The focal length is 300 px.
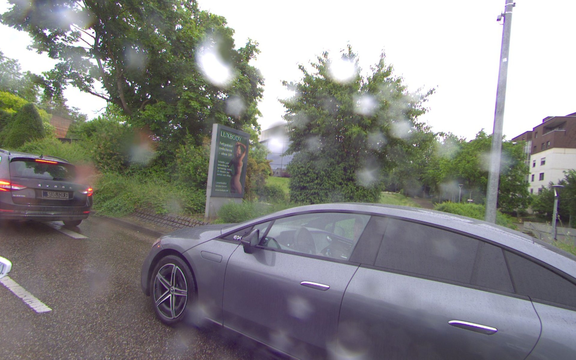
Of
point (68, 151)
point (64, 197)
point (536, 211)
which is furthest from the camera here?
point (536, 211)

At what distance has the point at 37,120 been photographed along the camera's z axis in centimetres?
2146

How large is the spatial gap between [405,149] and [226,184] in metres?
4.88

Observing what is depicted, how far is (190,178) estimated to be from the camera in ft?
31.9

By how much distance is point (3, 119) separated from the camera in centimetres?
2208

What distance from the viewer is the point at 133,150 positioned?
1100 centimetres

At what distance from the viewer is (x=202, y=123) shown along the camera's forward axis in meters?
12.7

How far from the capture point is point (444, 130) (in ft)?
23.5

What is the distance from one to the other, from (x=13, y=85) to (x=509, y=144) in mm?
69879

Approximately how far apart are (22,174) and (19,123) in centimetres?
2138

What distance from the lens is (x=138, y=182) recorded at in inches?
360

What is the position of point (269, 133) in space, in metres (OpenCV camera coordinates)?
(-4.05, -10.76, 60.57)

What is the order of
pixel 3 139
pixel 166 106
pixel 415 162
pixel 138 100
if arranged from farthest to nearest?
pixel 3 139 > pixel 138 100 > pixel 166 106 > pixel 415 162

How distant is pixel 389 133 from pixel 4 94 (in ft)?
165

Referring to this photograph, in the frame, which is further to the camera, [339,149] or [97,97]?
[97,97]

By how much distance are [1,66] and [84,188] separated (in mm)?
54047

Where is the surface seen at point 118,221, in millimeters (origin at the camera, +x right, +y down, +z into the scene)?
(-4669, 890, 8104)

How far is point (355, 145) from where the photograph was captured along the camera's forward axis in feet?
23.7

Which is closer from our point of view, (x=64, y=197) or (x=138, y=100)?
(x=64, y=197)

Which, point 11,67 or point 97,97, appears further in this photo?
point 11,67

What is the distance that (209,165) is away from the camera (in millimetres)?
10050

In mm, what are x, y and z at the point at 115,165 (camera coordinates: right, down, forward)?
(-6690, -849, 11367)

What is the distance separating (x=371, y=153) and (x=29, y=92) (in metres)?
57.0
